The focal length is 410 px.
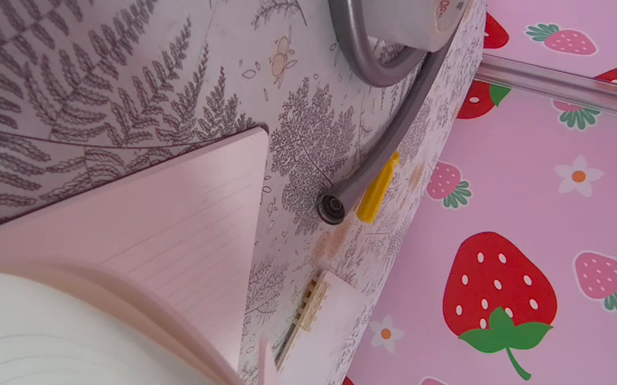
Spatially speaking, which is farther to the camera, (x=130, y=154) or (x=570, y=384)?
(x=570, y=384)

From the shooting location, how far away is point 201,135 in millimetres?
161

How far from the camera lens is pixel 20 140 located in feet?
0.32

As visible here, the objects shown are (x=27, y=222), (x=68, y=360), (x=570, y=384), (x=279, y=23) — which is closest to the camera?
(x=27, y=222)

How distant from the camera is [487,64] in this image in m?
0.75

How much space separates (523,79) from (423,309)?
1.321 feet

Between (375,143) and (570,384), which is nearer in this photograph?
(375,143)

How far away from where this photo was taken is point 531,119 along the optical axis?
746mm

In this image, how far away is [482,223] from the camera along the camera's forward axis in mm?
741

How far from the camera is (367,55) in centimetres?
24.1

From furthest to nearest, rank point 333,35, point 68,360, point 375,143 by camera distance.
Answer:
1. point 375,143
2. point 333,35
3. point 68,360

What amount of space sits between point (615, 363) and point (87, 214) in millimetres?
776

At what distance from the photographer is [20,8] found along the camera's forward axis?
8.9 cm

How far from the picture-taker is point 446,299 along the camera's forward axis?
0.74 m

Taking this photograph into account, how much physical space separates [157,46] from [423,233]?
0.70 m

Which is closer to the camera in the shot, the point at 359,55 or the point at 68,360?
the point at 68,360

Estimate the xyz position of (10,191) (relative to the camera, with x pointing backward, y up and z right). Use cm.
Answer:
(-10.1, 0.0, -7.8)

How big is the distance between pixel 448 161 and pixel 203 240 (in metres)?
0.67

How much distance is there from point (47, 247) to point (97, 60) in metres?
0.05

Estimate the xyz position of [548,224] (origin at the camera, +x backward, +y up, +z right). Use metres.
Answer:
(-0.711, -0.050, 0.383)

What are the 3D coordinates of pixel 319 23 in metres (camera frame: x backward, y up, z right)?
(-0.211, 0.079, 0.004)

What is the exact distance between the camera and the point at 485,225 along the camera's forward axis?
0.74 m

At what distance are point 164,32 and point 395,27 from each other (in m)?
0.14
